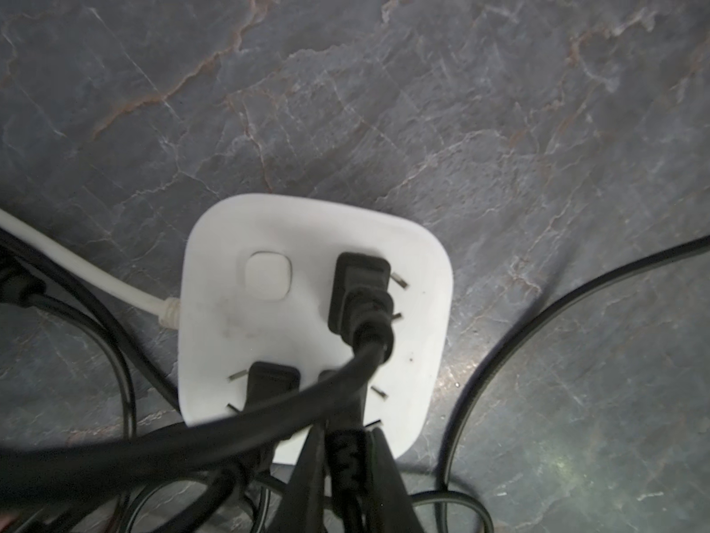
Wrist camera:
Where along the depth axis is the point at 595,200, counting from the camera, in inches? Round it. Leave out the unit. 6
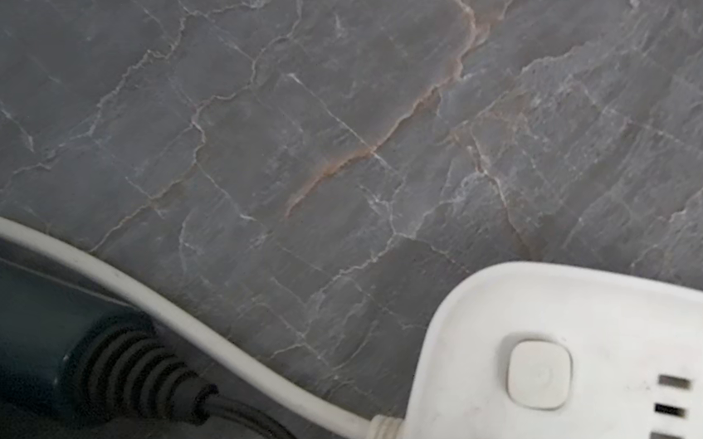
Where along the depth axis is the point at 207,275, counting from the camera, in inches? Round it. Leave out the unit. 7
